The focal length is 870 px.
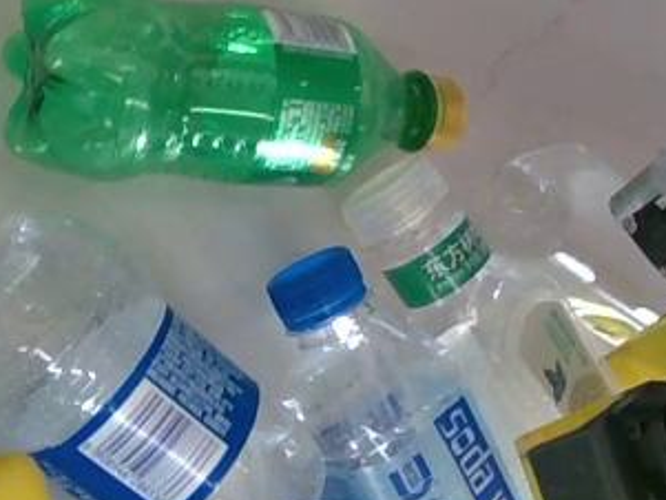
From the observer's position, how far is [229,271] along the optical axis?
1.076 ft

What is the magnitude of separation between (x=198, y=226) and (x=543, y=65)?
0.203 meters

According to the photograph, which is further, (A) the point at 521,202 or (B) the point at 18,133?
(A) the point at 521,202

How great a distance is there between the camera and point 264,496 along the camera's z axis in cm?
27.5

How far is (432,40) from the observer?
0.389 m

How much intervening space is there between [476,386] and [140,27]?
0.563 feet

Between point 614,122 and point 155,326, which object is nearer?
point 155,326

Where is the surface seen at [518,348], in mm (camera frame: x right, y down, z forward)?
(70, 37, 326)

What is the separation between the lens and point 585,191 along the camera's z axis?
36.1 centimetres

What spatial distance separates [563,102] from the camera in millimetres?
432

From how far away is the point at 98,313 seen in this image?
252mm

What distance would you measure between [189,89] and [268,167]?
0.132 feet

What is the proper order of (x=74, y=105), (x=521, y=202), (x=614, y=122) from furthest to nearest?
(x=614, y=122) > (x=521, y=202) > (x=74, y=105)

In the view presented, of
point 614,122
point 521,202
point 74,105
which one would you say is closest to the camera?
point 74,105

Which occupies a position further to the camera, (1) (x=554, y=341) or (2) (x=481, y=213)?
(2) (x=481, y=213)

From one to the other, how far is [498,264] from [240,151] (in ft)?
0.386

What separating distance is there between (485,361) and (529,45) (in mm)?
178

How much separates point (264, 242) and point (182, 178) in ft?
0.129

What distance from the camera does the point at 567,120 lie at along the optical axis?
1.416 ft

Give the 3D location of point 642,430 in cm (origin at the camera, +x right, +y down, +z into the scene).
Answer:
(9.6, 5.6, 26.3)

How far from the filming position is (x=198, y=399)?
0.851ft

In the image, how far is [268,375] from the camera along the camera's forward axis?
0.334 m

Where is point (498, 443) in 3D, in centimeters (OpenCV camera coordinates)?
(6.2, 7.1, 32.3)
